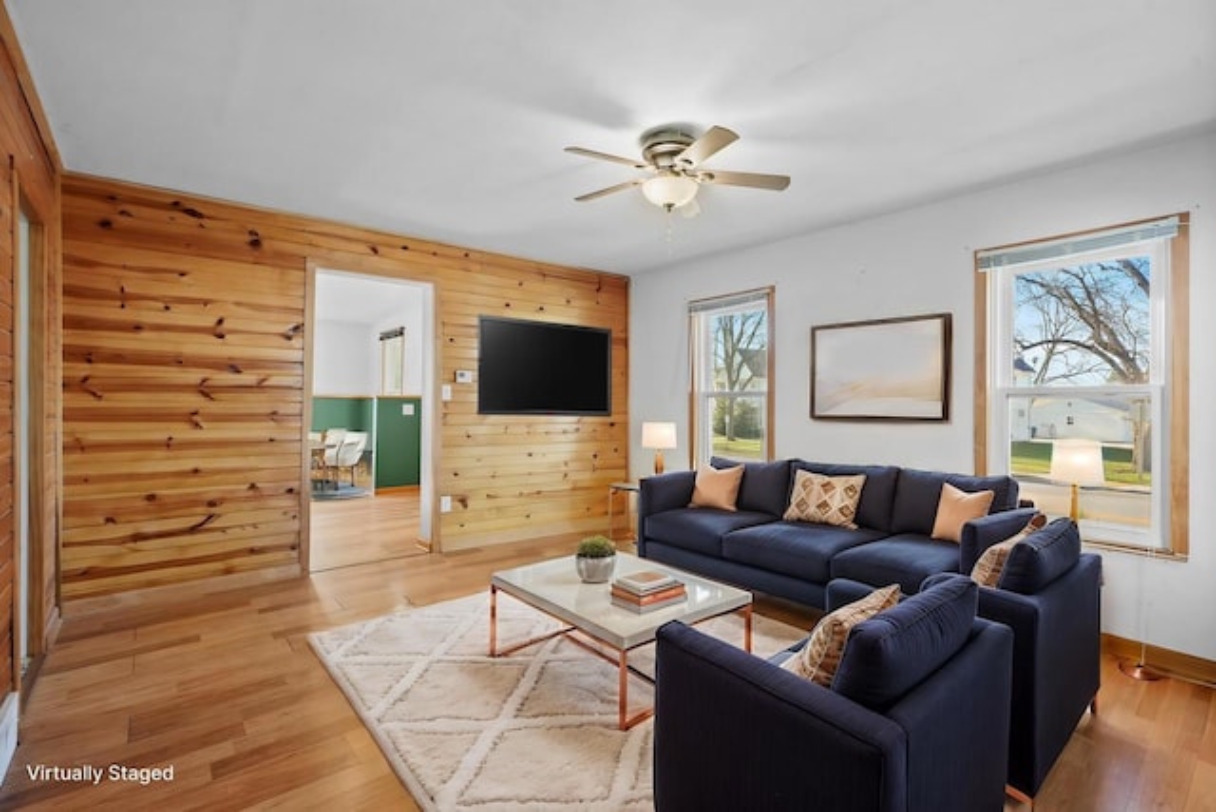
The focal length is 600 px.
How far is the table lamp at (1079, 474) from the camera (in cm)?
284.0
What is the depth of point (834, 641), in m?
1.40
